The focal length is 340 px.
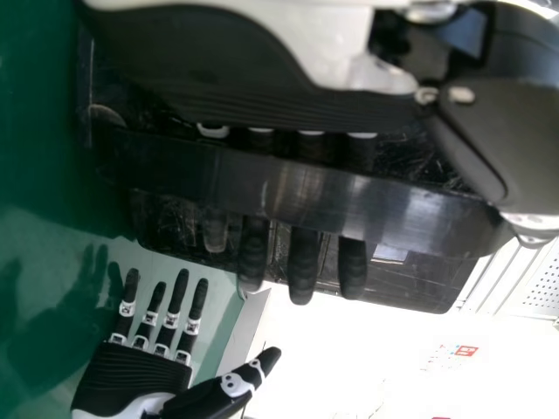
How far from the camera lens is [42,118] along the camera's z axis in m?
0.145

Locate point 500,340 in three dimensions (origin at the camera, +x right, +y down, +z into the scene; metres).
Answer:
(0.539, 0.357, 0.707)

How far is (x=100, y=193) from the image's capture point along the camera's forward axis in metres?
0.207

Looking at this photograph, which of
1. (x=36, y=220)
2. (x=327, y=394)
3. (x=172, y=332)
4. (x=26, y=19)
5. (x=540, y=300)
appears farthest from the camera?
(x=327, y=394)

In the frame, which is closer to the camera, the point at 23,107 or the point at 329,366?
the point at 23,107

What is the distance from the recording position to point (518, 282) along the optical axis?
1.984 ft

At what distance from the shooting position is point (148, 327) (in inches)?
10.24

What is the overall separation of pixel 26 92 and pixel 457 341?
92.6cm

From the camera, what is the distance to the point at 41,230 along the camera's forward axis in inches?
6.42

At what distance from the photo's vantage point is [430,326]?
0.737 m

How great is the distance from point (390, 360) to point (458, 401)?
258 mm

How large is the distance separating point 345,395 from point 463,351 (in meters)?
0.345

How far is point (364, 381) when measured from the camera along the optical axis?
33.62 inches

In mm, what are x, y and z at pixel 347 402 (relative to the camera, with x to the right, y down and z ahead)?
(171, 573, 839)

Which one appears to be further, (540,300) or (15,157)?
(540,300)

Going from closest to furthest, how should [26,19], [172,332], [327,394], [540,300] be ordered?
[26,19] → [172,332] → [540,300] → [327,394]

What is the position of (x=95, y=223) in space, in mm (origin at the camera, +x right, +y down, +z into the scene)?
(-130, 17, 210)

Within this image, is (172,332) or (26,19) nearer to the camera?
(26,19)

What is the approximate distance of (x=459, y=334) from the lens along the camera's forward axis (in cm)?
73.2

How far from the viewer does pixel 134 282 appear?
0.258 meters

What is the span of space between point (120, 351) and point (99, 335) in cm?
3.0

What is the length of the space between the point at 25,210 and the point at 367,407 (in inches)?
37.73

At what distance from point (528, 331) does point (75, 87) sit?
960mm
